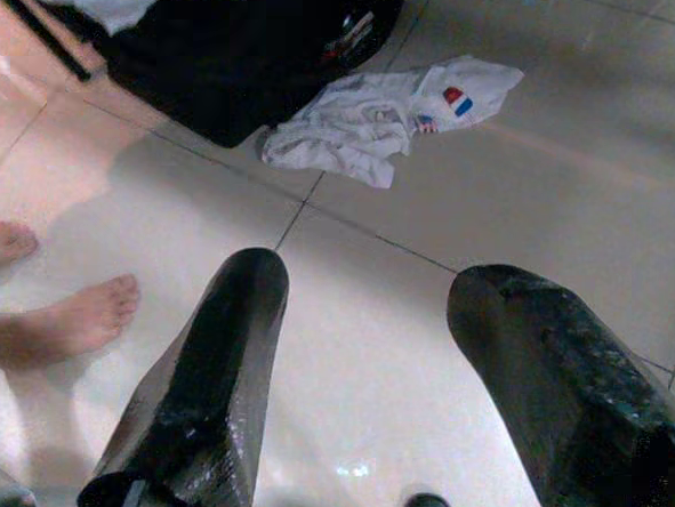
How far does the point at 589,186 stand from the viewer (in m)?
0.702

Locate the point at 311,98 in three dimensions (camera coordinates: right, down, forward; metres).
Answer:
(-0.044, -0.262, 0.781)

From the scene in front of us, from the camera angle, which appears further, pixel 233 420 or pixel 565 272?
pixel 565 272

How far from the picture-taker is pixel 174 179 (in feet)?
2.690

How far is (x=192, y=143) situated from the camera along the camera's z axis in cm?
83.5

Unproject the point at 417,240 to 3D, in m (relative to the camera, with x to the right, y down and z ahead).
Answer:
(0.123, -0.020, 0.711)

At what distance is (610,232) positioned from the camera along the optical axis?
676 millimetres

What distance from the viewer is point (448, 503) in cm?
59.3

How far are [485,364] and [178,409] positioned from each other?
5.9 centimetres

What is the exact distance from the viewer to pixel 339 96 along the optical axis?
76.7 centimetres

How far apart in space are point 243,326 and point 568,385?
0.154ft

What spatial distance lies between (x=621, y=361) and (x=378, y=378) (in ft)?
2.018

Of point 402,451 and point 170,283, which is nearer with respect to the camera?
point 402,451

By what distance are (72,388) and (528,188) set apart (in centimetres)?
77.7

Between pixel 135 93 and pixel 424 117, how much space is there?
54.2cm

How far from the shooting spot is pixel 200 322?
0.231 feet

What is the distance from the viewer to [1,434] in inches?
28.40

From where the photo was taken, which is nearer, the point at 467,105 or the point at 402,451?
the point at 402,451

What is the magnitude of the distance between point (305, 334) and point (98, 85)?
65.2 cm

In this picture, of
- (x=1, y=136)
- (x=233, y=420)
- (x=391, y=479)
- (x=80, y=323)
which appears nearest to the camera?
(x=233, y=420)

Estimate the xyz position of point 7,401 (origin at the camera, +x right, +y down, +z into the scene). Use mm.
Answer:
(-524, 235, 736)

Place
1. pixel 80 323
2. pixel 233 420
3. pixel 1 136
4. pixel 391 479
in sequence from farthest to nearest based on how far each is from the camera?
pixel 1 136, pixel 80 323, pixel 391 479, pixel 233 420

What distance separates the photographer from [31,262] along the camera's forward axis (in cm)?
81.2
